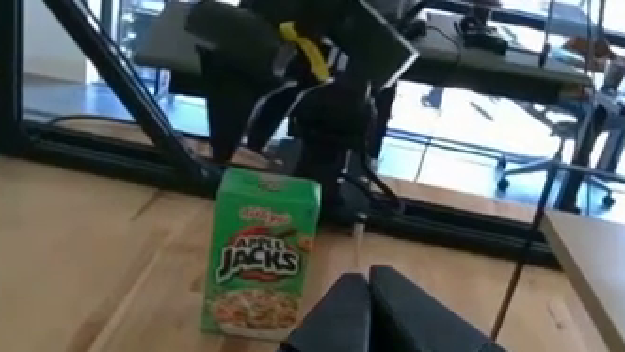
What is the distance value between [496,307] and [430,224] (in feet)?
0.451

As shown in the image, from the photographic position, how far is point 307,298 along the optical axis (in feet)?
1.774

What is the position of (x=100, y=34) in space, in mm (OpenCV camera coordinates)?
(-227, -151, 653)

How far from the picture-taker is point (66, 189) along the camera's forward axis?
0.648m

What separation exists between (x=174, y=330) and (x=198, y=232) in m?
0.160

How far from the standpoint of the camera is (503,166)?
346.2 centimetres

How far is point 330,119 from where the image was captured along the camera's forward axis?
0.636m

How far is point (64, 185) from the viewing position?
25.84 inches

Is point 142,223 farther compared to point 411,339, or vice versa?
point 142,223

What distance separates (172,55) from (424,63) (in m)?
0.428

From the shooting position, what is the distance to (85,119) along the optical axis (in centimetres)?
80.5

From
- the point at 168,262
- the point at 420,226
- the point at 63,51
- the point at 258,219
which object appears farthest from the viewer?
the point at 63,51

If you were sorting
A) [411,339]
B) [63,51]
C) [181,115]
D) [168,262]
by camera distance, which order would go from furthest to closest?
[63,51]
[181,115]
[168,262]
[411,339]

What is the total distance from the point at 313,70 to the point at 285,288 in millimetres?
163

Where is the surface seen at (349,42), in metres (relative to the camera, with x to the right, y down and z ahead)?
(0.023, -0.085, 0.392)

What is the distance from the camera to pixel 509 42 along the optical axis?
1.165 metres

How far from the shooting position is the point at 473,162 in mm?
3479

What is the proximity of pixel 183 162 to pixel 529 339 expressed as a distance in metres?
0.399

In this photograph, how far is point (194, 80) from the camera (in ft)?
3.272

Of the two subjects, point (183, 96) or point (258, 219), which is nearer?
point (258, 219)

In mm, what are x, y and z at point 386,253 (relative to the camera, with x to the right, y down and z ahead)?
(79, 82, 645)

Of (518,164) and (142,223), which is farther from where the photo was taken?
(518,164)
